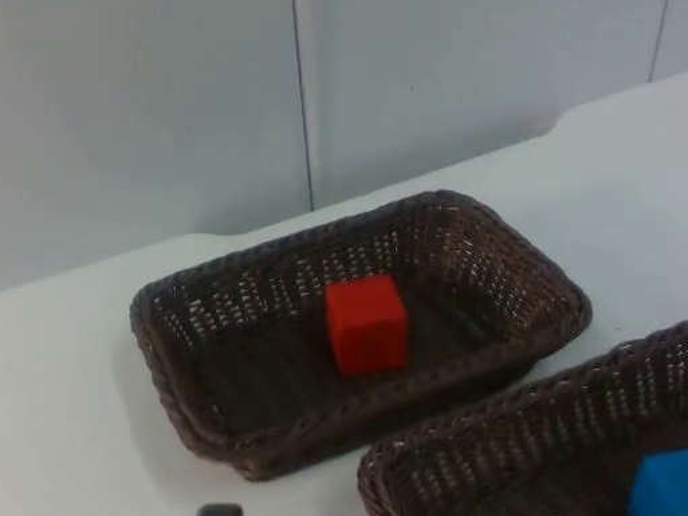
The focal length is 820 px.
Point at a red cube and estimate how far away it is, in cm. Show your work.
Location: (368, 323)
Endpoints: (360, 279), (375, 372)
Size in pixels = √((375 - 360)² + (372 - 279)²) = 94 px
Physical size ≈ 6.8 cm
Distance = focal length × physical size / size in pixels = 820 × 6.8 / 94 = 59.3 cm
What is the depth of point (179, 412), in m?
0.520
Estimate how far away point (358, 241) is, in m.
0.658
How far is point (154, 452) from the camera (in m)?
0.592
